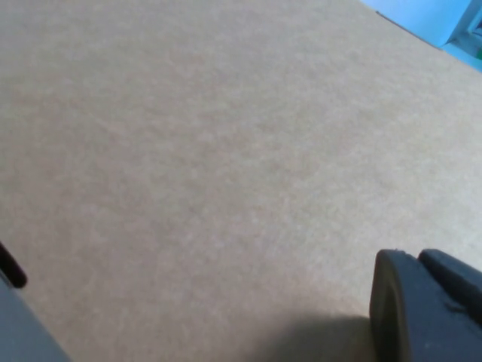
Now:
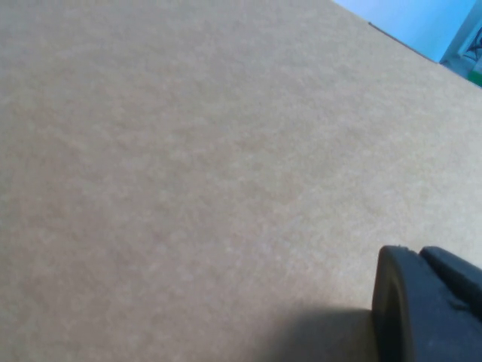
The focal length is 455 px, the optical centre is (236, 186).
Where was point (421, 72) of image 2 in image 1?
[427, 58]
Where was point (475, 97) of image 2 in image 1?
[479, 82]
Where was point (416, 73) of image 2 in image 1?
[423, 59]
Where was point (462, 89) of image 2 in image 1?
[467, 74]
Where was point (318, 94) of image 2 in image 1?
[330, 79]
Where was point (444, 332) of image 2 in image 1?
on the gripper
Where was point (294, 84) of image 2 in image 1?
[308, 70]
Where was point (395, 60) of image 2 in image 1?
[402, 47]
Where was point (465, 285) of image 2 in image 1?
on the gripper
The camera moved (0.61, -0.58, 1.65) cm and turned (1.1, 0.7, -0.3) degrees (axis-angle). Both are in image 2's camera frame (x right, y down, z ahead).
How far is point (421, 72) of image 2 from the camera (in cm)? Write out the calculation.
Same point in image 1: (427, 58)
Lens distortion: small
With the camera's turn undone = (427, 58) rotated by (-1.1, -0.7, 0.3) degrees = (420, 69)
Parallax in y = 69 − 72 = -3 px, too small to triangulate
Depth ≈ 27.1 cm
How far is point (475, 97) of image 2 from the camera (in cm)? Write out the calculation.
Same point in image 1: (479, 82)
Lens distortion: small
With the camera's turn undone = (479, 82) rotated by (-1.1, -0.7, 0.3) degrees = (471, 93)
Parallax in x = 471 − 475 = -4 px, too small to triangulate
Depth ≈ 27.0 cm
